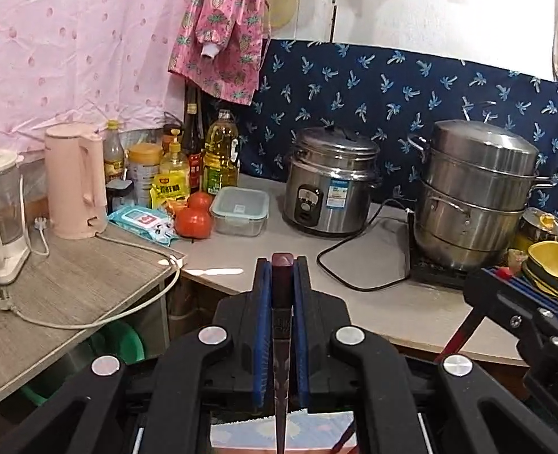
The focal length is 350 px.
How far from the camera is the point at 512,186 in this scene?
0.631 metres

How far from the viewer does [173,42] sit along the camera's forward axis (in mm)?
987

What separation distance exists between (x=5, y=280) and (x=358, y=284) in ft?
2.423

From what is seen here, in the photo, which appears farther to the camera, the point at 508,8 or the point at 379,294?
the point at 508,8

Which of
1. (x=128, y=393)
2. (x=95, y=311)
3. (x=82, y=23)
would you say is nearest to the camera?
(x=128, y=393)

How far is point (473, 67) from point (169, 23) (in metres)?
0.974

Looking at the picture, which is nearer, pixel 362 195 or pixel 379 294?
pixel 379 294

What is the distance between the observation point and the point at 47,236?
69.8 centimetres

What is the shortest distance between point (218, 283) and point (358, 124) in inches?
26.94

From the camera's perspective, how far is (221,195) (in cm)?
96.5

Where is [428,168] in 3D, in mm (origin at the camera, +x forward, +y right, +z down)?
(758, 349, -128)

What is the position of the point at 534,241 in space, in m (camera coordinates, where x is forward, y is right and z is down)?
(0.763, 0.687, 0.066)

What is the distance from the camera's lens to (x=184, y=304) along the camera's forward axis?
933 millimetres

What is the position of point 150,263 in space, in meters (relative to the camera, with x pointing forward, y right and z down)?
(0.695, -0.267, 0.081)

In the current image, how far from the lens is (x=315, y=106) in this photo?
3.616 feet

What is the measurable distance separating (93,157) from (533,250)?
1.002 meters

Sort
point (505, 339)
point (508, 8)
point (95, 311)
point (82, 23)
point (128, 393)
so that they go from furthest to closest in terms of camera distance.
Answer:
1. point (508, 8)
2. point (82, 23)
3. point (505, 339)
4. point (95, 311)
5. point (128, 393)

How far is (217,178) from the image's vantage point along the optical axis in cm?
104.4

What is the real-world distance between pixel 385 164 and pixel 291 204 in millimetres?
383

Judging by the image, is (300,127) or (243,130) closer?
(300,127)

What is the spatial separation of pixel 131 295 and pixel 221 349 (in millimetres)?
586

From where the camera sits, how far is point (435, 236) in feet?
2.494

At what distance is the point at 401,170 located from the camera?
1.096 meters
